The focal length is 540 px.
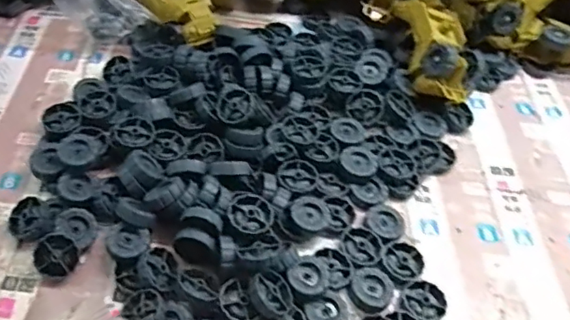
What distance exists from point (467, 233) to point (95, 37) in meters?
0.471

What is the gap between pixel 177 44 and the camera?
647 mm

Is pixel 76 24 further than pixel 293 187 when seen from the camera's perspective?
Yes

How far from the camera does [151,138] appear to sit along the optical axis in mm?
538

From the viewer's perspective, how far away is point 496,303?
0.525 meters

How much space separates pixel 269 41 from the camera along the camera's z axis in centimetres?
67.3

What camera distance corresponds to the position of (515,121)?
2.278 feet

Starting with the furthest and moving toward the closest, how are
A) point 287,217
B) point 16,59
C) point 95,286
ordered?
point 16,59, point 287,217, point 95,286

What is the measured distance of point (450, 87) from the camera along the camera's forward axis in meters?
0.635

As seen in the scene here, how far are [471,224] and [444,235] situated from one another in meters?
0.035

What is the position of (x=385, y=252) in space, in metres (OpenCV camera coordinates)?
(0.093, 0.087, 0.528)

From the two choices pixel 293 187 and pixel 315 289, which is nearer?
pixel 315 289

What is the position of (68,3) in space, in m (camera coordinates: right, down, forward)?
(-0.268, -0.195, 0.636)

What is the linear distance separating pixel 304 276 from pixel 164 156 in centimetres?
18.4

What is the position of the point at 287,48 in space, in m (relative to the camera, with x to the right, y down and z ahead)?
(0.001, -0.135, 0.650)

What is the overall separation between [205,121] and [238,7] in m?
0.248

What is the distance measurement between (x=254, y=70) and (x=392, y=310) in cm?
29.3

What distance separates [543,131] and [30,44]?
64.1 centimetres

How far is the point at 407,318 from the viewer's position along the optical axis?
1.603 feet

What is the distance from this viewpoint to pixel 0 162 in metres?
0.529

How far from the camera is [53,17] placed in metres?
0.693

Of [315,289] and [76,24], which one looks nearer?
[315,289]

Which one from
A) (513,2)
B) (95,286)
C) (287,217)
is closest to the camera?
(95,286)
